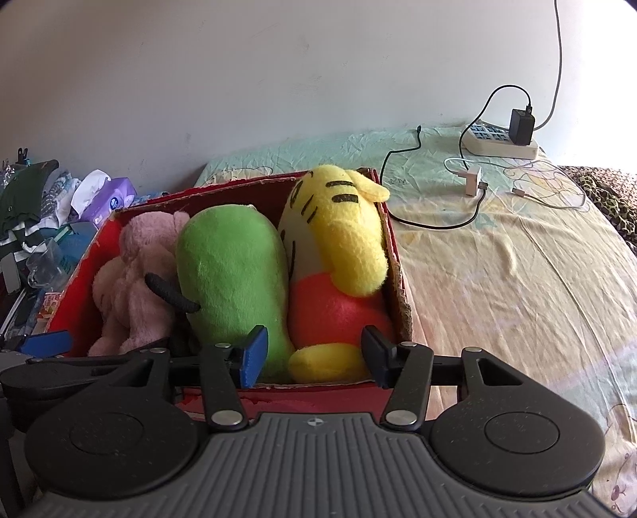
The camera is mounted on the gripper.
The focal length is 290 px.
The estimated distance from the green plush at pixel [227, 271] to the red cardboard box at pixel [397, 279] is 10 cm.
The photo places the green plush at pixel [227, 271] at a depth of 16 cm.
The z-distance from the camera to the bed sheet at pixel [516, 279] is 30 cm.
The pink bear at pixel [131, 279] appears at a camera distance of 19 cm.
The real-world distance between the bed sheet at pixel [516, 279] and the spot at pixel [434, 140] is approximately 38 cm.
